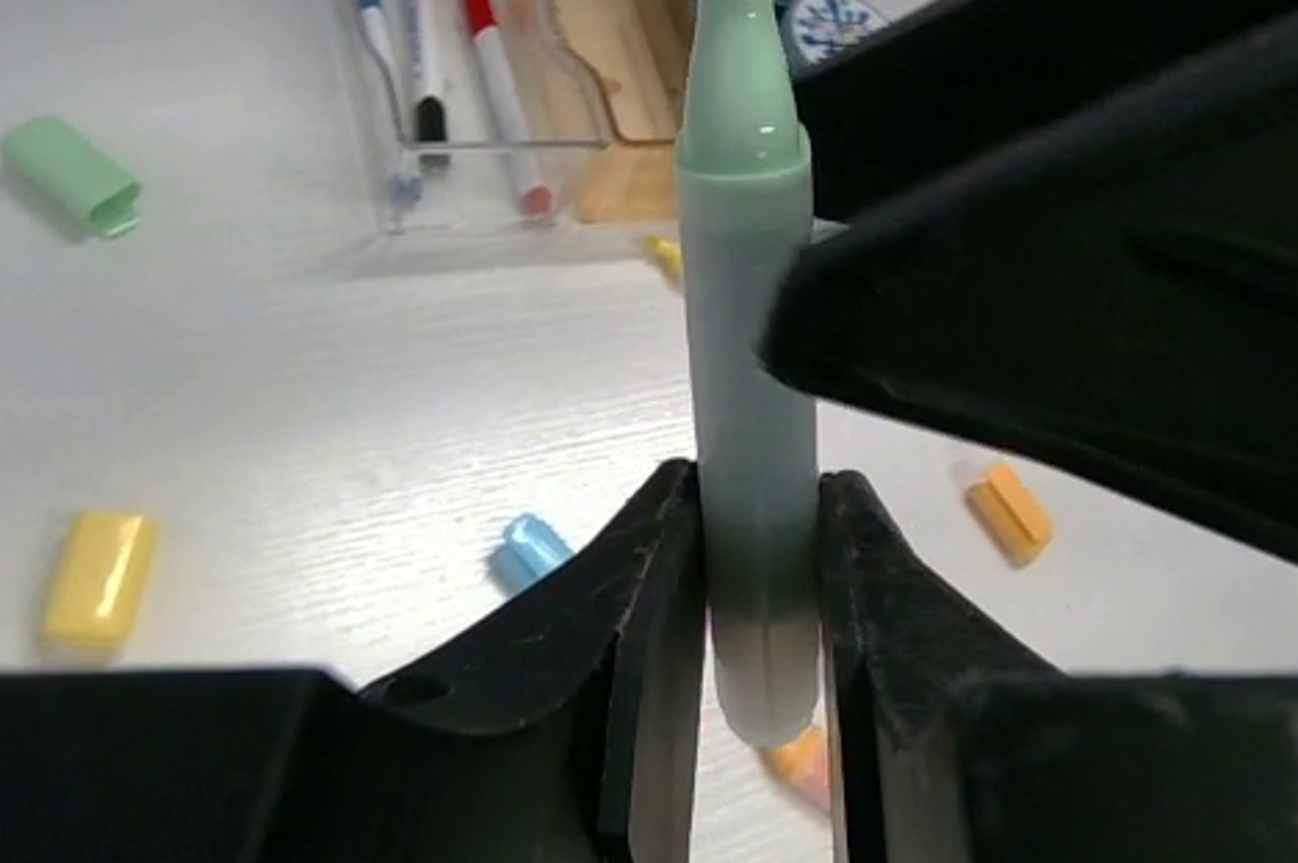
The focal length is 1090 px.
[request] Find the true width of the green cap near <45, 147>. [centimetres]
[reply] 2.3
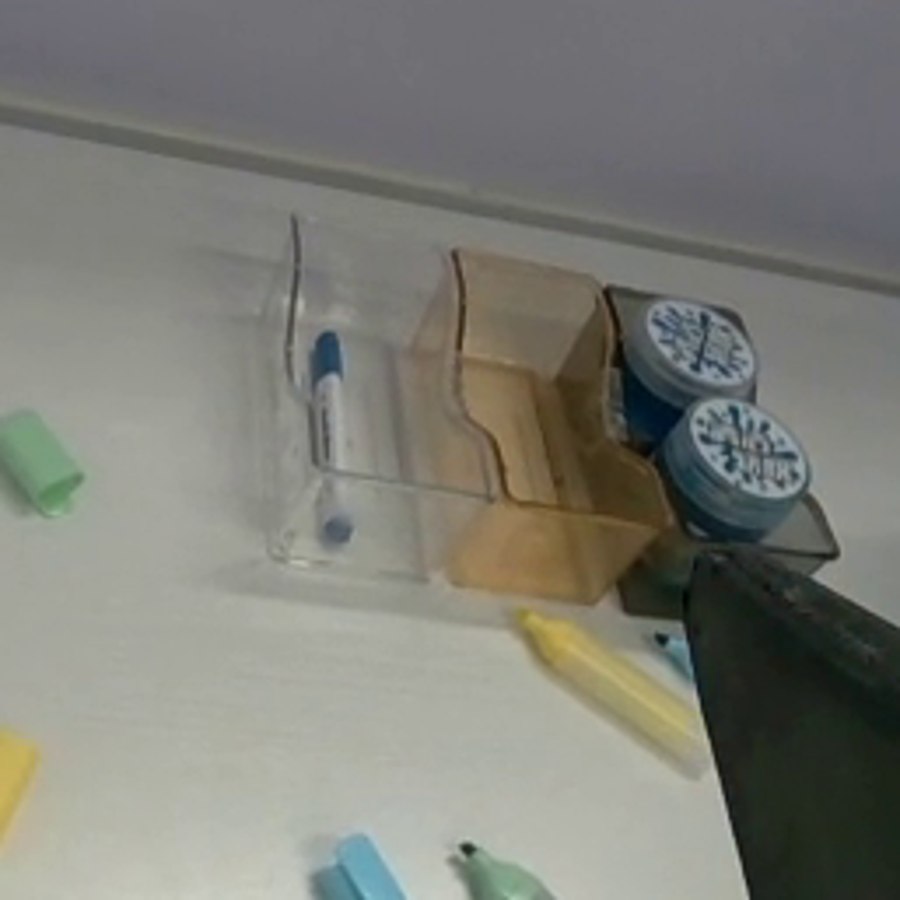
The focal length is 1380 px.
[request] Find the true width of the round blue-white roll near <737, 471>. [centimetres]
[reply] 6.2
